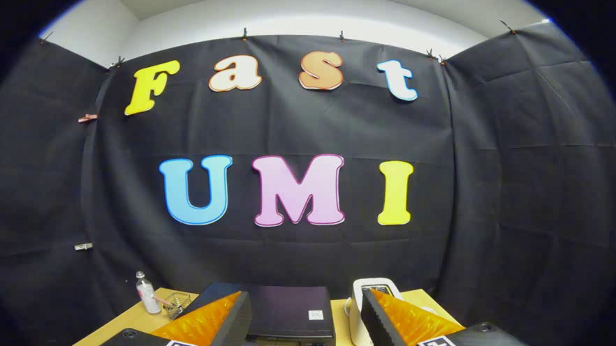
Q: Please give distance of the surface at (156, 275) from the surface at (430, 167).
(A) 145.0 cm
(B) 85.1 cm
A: A
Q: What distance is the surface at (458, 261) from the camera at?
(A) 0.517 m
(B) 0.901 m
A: B
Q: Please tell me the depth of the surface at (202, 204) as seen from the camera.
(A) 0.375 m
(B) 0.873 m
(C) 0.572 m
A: B
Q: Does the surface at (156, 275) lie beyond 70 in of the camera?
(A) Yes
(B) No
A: B
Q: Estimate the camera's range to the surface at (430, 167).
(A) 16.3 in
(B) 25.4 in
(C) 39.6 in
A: C
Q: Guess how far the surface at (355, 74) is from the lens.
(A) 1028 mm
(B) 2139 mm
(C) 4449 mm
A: A
